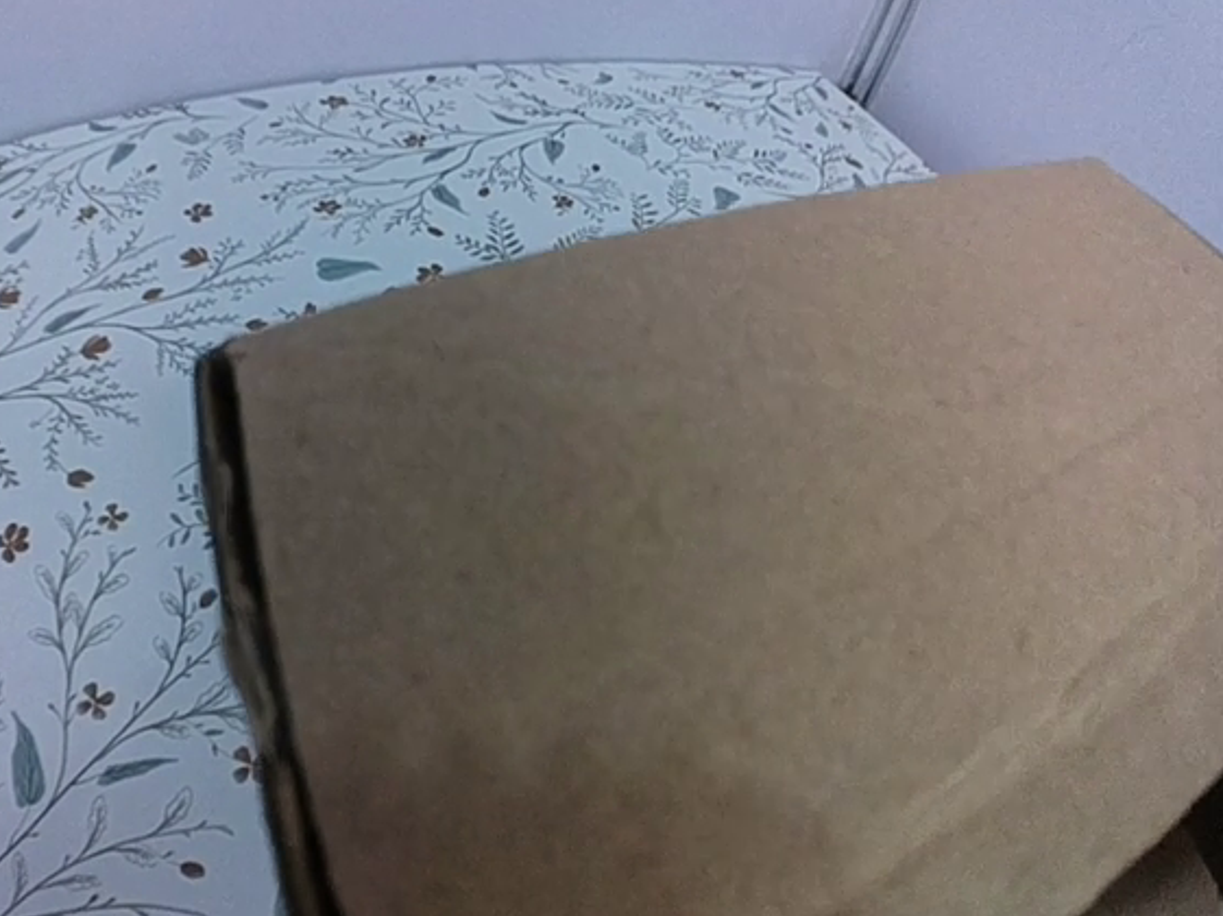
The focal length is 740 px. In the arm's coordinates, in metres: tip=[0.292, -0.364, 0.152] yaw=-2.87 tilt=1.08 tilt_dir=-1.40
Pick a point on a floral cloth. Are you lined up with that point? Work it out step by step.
Floral cloth: at (55, 821)
Where the gripper would land if it went straight down: (448, 886)
Offset right in the image ≈ -0.136 m
Offset up in the image ≈ 0.000 m
Image right, in the arm's axes = (cos(yaw), sin(yaw)) = (cos(-2.87), sin(-2.87)) = (-0.963, -0.268)
Image up, in the arm's axes = (-sin(yaw), cos(yaw)) = (0.268, -0.963)
Move = offset right × image right + offset up × image up = -0.136 × (-0.963, -0.268) + 0.000 × (0.268, -0.963) = (0.131, 0.036) m
New position = tip + move = (0.292, -0.364) + (0.131, 0.036) = (0.423, -0.328) m
Distance to move = √(0.131² + 0.036²) = 0.136 m
Lined up (within 0.02 m)? 0.136 ≥ 0.02, so no
